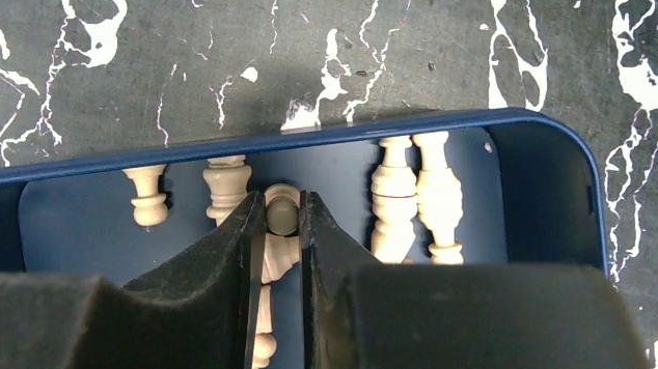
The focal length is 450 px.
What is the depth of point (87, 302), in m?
0.036
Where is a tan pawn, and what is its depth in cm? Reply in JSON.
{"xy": [152, 210], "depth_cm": 15.5}
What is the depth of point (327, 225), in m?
0.109
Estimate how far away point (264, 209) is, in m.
0.152
